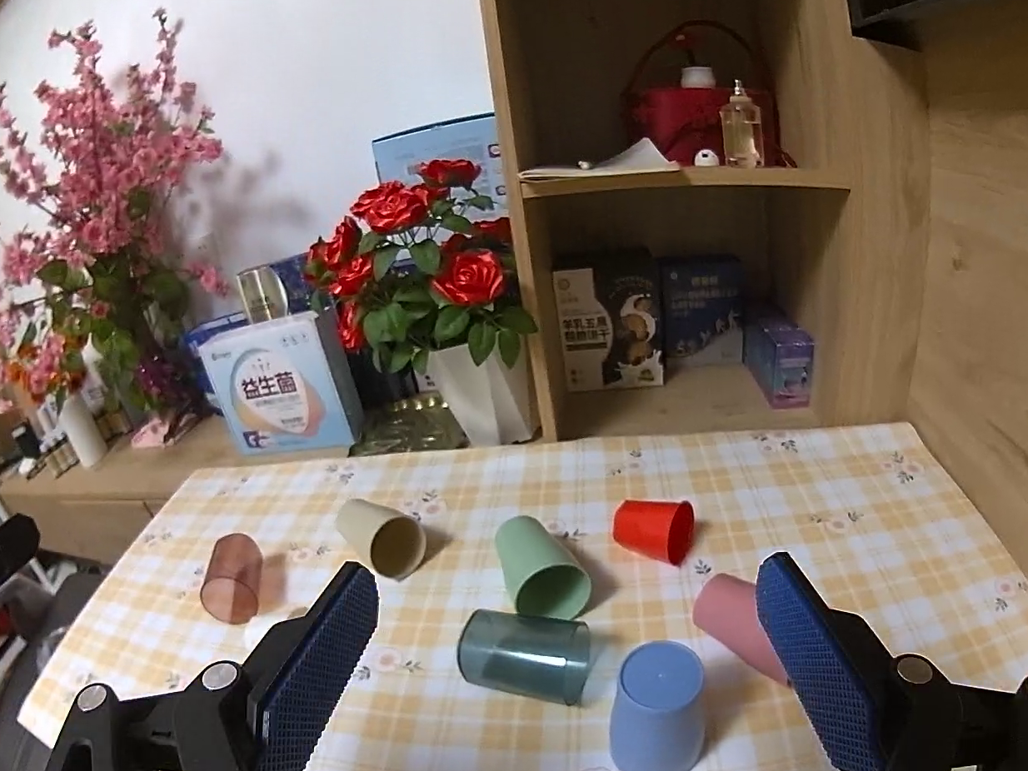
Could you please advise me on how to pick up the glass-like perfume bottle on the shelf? Grip it gently around its body and keep it upright as you lift it clear of the shelf.
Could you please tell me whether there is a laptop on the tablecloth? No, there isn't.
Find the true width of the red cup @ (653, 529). About 6 centimeters
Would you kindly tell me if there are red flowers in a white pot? Yes, a white pot holds red flowers with green leaves.
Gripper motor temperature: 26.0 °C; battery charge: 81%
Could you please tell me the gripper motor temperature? 26.0 °C
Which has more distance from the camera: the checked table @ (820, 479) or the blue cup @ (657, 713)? The checked table
